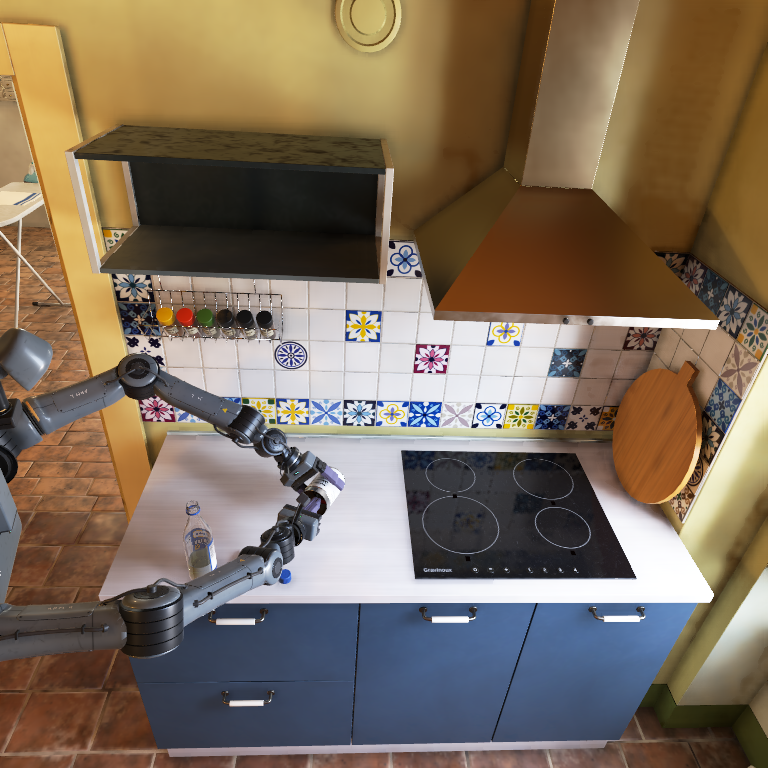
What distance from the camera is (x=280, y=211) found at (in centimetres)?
146.7

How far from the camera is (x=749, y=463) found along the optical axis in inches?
58.01

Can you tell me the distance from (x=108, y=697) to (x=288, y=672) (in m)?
0.897

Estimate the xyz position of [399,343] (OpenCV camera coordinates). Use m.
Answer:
(0.046, -0.119, 1.703)

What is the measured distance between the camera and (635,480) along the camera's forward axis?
5.594ft

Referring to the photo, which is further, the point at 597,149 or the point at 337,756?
the point at 337,756

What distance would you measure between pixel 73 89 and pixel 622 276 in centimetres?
128.1

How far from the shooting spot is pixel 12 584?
7.850ft

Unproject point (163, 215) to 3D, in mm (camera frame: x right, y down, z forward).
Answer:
(-556, -425, 1459)

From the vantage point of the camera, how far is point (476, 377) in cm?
177.9

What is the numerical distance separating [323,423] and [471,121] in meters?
0.974

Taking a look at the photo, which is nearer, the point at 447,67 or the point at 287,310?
the point at 447,67

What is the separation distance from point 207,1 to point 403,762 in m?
2.225

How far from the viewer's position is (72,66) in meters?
1.281

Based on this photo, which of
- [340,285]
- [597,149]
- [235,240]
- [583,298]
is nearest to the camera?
[583,298]

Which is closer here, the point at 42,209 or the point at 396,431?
the point at 396,431

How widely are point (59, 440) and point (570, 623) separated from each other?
2.810 metres

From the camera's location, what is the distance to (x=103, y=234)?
1.483 metres

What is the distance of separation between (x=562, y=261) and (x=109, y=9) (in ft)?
3.599

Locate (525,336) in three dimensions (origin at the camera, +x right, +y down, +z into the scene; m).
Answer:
(0.418, -0.140, 1.706)

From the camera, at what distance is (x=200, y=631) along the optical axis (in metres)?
1.469

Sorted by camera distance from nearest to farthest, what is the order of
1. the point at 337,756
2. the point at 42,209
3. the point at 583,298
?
the point at 583,298, the point at 337,756, the point at 42,209

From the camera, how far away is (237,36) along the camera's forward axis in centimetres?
126.4
